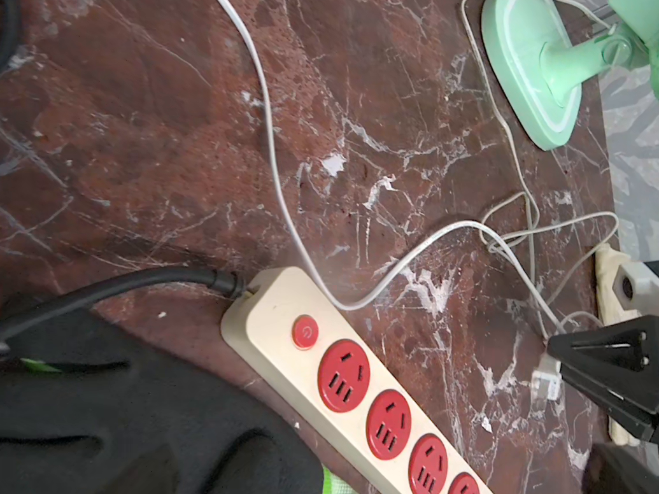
how far sideways is the power strip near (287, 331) from the tool tip
=> Looks like 4.8 centimetres to the left.
Along the tool's pointing axis, how far past the tip is the power strip?
=> That'd be 11.4 centimetres.
